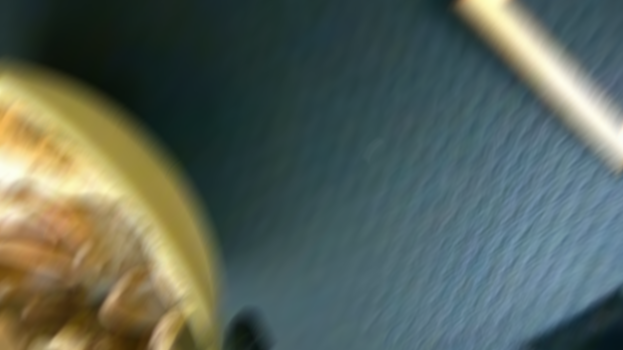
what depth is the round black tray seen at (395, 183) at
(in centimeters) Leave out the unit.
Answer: 15.4
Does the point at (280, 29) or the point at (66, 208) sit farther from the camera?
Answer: point at (280, 29)
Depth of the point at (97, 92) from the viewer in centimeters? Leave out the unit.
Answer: 14.8
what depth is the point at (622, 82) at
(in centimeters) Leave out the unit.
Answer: 14.5
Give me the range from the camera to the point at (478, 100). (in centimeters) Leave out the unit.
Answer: 14.7
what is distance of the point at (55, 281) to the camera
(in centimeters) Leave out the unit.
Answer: 12.3
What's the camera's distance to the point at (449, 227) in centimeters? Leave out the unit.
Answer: 15.8
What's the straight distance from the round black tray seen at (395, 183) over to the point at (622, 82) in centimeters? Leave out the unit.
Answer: 5.9
